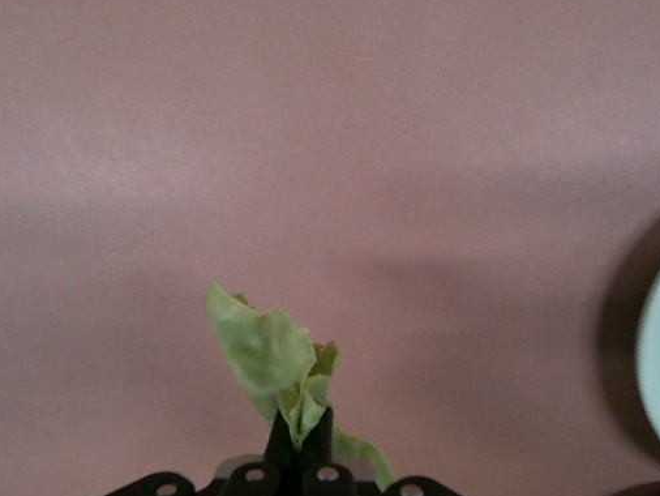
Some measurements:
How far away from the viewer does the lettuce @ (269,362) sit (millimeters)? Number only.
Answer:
171
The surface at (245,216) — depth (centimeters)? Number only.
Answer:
30.8
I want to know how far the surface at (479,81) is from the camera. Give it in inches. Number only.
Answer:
11.6
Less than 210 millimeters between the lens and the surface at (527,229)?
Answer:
No.
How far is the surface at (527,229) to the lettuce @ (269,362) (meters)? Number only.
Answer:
0.199
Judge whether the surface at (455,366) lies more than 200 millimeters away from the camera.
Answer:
Yes.
